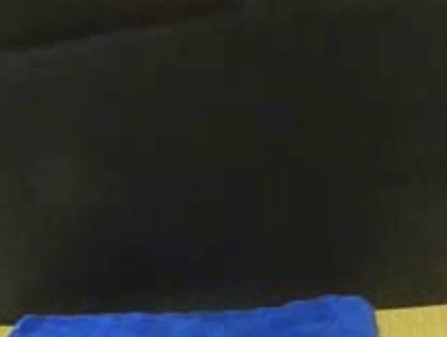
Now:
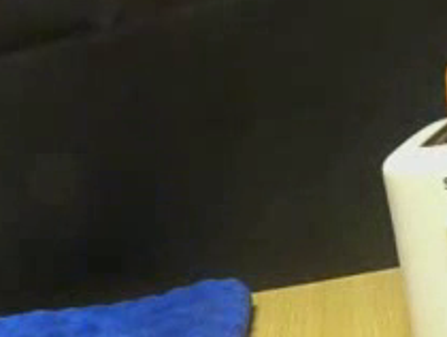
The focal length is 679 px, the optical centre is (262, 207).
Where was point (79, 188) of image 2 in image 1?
[200, 183]
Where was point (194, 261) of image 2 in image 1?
[311, 272]
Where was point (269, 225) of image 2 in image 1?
[396, 239]
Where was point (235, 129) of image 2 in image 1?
[385, 134]
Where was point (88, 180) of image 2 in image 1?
[211, 174]
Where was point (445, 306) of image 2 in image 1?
out of view
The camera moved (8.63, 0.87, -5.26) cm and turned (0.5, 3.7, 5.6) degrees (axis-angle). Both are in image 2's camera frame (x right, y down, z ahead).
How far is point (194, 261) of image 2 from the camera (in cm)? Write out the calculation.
In image 1: (311, 272)
Lens distortion: too large to triangulate
Depth: about 68.7 cm
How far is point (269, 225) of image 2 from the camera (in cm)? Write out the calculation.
In image 1: (396, 239)
Lens distortion: too large to triangulate
Depth: about 66.0 cm
